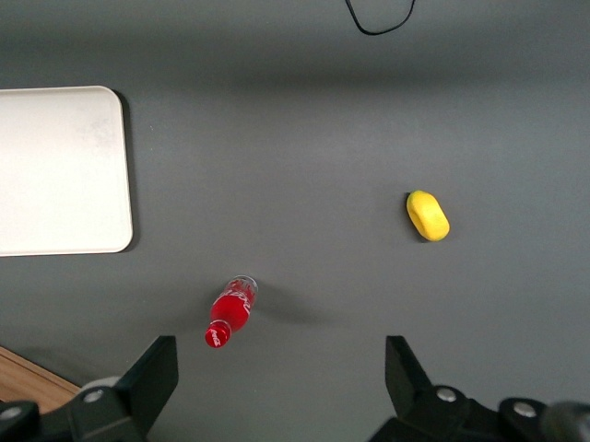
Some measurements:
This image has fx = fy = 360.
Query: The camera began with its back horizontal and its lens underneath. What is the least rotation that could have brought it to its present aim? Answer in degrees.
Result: 6
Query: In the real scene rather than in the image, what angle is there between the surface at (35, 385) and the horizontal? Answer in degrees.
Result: 87
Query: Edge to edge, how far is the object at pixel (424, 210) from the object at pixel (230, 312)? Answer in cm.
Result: 26.8
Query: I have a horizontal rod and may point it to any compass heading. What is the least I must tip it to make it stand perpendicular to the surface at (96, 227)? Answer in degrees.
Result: 89
